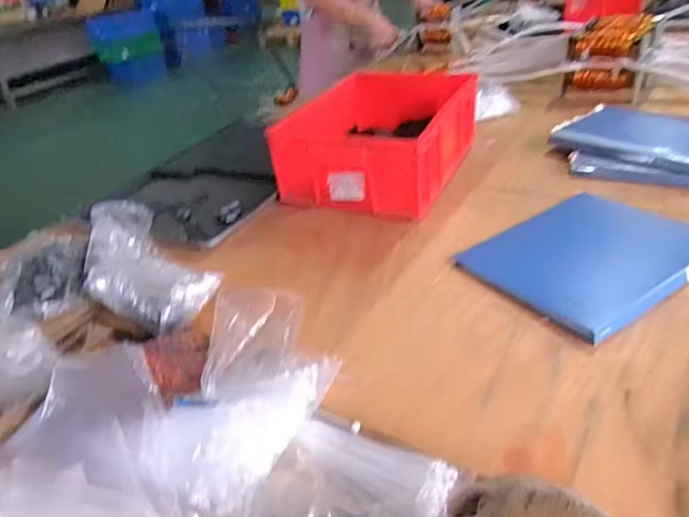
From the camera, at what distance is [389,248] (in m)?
0.836

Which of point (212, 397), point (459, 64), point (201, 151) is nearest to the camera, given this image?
point (212, 397)

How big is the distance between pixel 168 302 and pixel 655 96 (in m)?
1.354

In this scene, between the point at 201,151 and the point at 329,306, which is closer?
the point at 329,306

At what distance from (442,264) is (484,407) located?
0.897 ft

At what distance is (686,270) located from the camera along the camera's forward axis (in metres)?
0.685

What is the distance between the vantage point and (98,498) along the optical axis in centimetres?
49.8

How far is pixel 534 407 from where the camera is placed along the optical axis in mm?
540

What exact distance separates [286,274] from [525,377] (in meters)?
0.385

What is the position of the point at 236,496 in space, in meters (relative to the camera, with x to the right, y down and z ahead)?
(-0.098, 0.215, 0.466)

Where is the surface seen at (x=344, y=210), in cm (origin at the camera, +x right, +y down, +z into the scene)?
(0.0, -8.7, 94.1)

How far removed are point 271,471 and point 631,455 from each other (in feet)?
1.114

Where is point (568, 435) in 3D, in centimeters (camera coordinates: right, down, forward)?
(22.0, 17.4, 50.6)

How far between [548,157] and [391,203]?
0.397 metres

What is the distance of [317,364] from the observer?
2.002 ft

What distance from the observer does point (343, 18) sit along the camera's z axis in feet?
6.708

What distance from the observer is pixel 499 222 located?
85.2 centimetres

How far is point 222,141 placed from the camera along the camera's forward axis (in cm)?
137.2

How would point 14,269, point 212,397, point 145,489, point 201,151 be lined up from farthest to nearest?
point 201,151 → point 14,269 → point 212,397 → point 145,489

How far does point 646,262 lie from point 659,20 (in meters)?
0.960

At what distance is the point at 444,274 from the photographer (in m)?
0.759

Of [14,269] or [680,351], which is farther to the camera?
[14,269]
